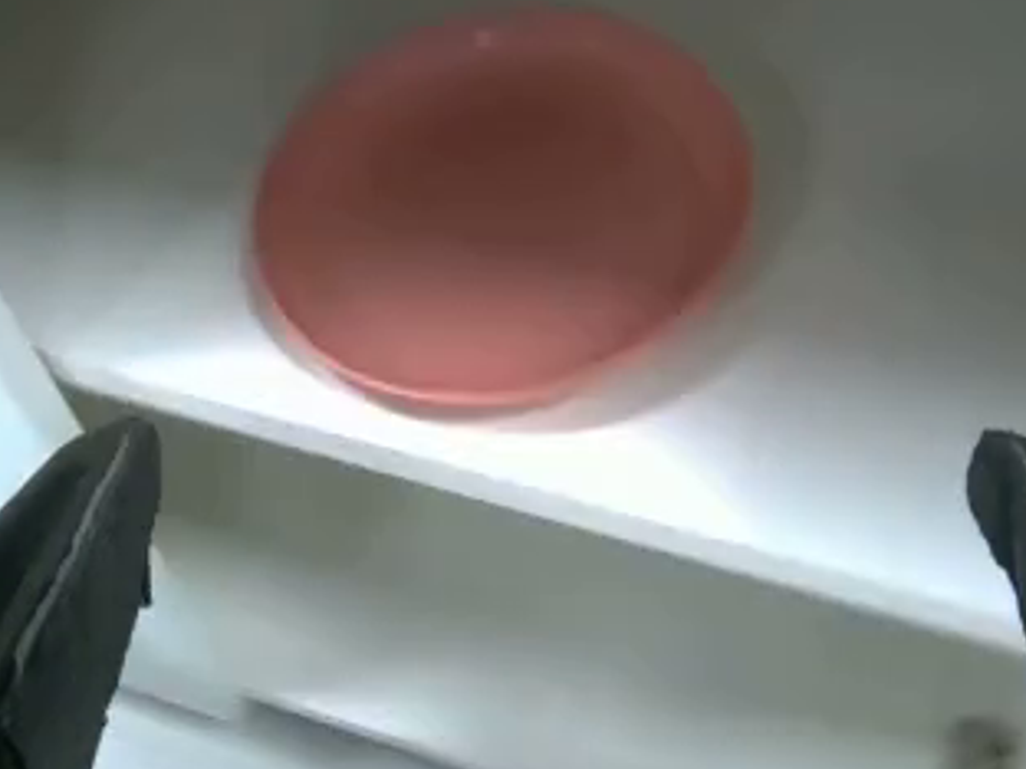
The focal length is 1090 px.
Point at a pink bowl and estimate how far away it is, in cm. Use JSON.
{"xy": [508, 179], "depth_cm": 38.6}
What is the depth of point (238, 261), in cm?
39.6
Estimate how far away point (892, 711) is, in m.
0.571
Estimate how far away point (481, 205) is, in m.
0.382
